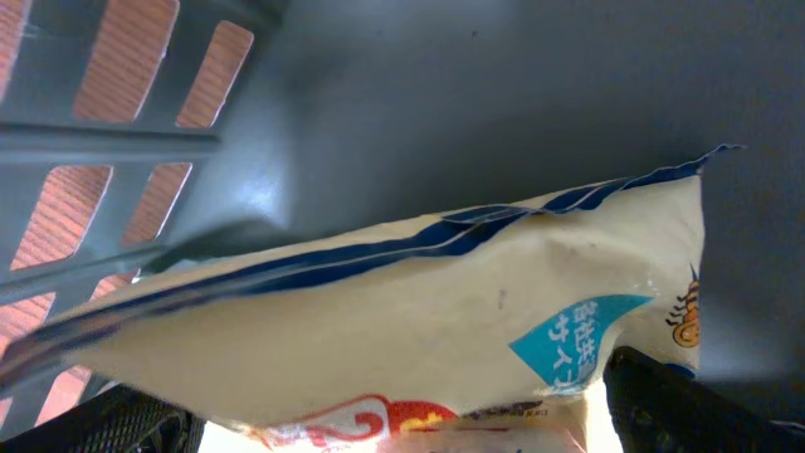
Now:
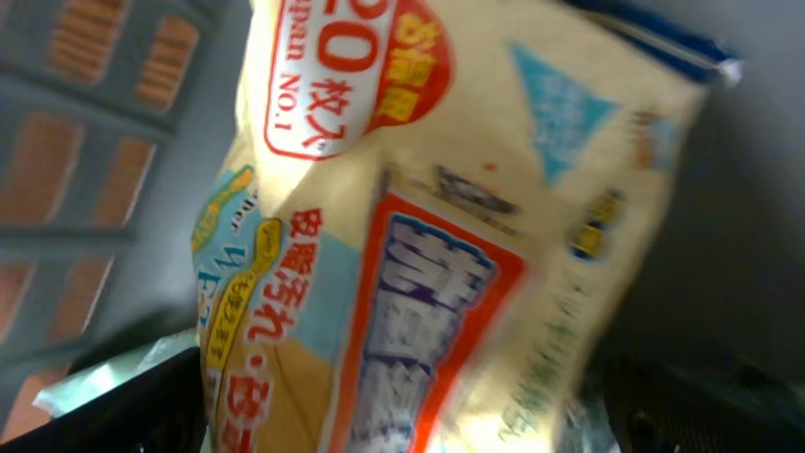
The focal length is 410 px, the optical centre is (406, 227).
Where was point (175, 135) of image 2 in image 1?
[276, 24]
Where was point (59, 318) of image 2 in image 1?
[136, 226]
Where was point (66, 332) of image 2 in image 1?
[141, 240]
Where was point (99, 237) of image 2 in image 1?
[183, 142]
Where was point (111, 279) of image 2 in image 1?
[189, 188]
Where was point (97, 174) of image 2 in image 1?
[188, 67]
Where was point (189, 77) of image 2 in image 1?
out of view
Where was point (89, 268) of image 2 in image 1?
[169, 176]
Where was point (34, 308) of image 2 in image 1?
[113, 216]
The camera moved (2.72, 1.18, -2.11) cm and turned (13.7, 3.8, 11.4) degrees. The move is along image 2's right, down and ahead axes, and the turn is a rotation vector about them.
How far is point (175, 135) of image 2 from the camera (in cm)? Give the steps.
Same point in image 1: (276, 24)
Lens distortion: small
Corrected for the turn = (276, 24) rotated by (-13.7, -3.8, -11.4) degrees = (230, 161)
Disparity in x = 230 − 175 = 55 px
Pixels from centre = 230 − 406 = -176 px
Depth = (focal length × move right − pixels from centre × move ahead) / disparity = (410 × 2.72 − (-176) × (-2.11)) / 55 = (1115.2 − 371.36) / 55 = 743.84 / 55 = 13.5 cm
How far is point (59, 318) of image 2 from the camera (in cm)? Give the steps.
Same point in image 1: (136, 226)
Lens distortion: small
Corrected for the turn = (136, 226) rotated by (-13.7, -3.8, -11.4) degrees = (97, 390)
Disparity in y = 390 − 318 = 72 px
Pixels from centre = 390 − 227 = 163 px
Depth = (focal length × move down − pixels from centre × move ahead) / disparity = (410 × 1.18 − 163 × (-2.11)) / 72 = (483.8 − (-343.93)) / 72 = 827.73 / 72 = 11.5 cm
